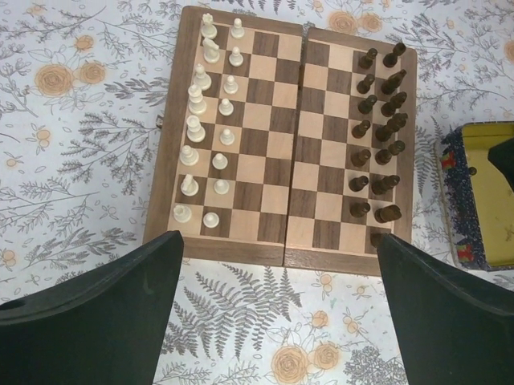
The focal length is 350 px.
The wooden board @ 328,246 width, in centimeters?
Maybe 14.3 centimeters.
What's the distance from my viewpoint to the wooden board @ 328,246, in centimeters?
Looks like 37.3 centimeters.
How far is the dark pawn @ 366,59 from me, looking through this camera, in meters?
I'd say 0.410 meters.
